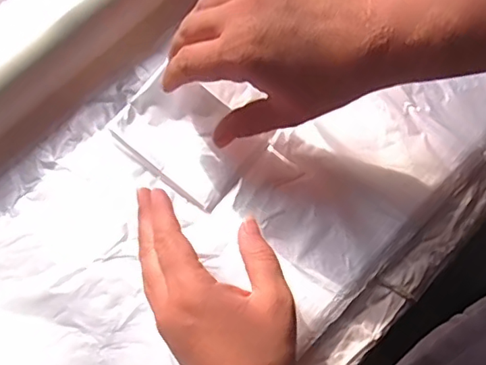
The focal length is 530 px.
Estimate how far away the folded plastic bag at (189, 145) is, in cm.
35.8
